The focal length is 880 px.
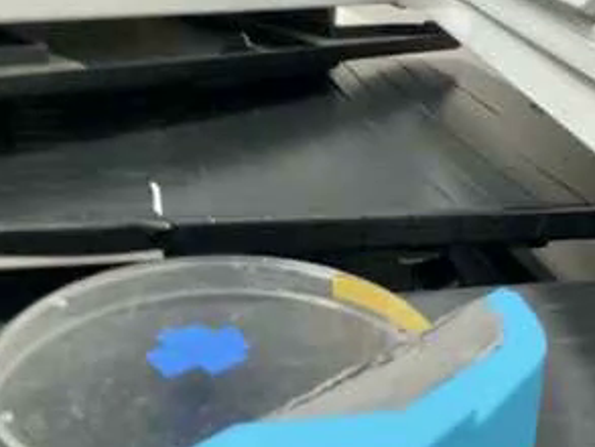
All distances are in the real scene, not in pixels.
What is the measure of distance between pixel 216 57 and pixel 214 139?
4.5 cm

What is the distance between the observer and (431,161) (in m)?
0.361

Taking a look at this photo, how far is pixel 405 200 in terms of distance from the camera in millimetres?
318

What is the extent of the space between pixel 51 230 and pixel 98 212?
0.68 inches

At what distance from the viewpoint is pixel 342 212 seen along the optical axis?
12.00 inches

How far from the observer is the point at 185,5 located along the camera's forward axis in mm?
431

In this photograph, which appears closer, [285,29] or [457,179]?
[457,179]

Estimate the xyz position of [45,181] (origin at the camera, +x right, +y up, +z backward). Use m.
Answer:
(-0.088, 0.015, -0.322)

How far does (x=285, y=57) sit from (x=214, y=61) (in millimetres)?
42

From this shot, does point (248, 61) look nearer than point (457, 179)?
No

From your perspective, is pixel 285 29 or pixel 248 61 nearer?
pixel 248 61

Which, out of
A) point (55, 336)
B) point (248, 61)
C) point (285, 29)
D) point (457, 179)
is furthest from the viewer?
point (285, 29)

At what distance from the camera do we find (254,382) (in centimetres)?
19.4

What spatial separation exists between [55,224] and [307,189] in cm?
8.8

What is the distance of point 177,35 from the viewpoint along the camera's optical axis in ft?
1.459

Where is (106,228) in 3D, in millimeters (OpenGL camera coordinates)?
(-60, -2, -288)

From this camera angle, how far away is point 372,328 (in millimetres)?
217

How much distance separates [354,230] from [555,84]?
85 millimetres

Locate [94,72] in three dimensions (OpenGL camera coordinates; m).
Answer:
(-0.080, 0.060, -0.362)

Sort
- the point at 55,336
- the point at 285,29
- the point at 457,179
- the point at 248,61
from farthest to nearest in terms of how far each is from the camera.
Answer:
the point at 285,29 → the point at 248,61 → the point at 457,179 → the point at 55,336

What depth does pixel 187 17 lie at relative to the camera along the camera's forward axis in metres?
0.466

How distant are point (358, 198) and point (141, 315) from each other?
4.85 inches

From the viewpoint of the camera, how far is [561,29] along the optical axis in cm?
28.5
